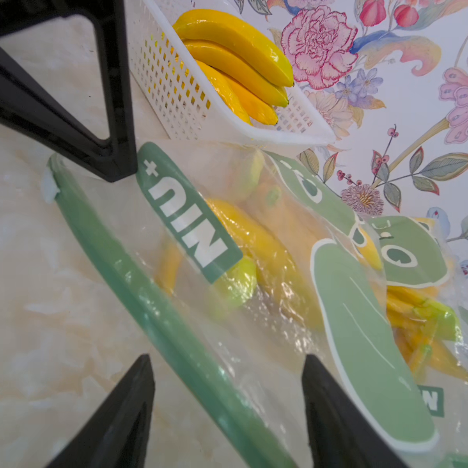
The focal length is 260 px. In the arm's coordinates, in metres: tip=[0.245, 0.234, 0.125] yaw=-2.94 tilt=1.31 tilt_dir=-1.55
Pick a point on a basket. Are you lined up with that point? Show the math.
Basket: pixel (194, 116)
Where the gripper would land if it went straight down: (130, 426)
Error right in the image ≈ -0.022 m (as if seen from straight overhead; perspective puts the point's pixel right of the landing spot)
Error up in the image ≈ 0.252 m
Image right, in the arm's axes = (cos(yaw), sin(yaw)) = (cos(-2.94), sin(-2.94)) = (-0.980, -0.200)
Image up, in the arm's axes = (-sin(yaw), cos(yaw)) = (0.200, -0.980)
Move = error right * image right + error up * image up = -0.022 * (-0.980, -0.200) + 0.252 * (0.200, -0.980) = (0.072, -0.243) m
Goal = tip + move = (0.245, 0.234) + (0.072, -0.243) = (0.317, -0.009) m
Distance to move = sqrt(0.072^2 + (-0.243)^2) = 0.253 m
Lined up (within 0.02 m)? 0.253 >= 0.02, so no
